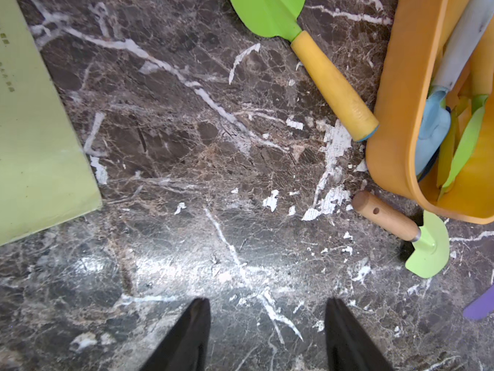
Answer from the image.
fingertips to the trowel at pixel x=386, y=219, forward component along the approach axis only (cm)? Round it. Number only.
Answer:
14
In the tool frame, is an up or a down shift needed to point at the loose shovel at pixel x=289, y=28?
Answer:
up
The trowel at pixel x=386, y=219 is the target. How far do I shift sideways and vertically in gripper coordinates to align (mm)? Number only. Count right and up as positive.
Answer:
123, -67
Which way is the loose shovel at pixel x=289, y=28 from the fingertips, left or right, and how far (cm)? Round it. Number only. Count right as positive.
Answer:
2
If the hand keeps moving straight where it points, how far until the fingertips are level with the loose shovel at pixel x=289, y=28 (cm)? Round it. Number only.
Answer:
18
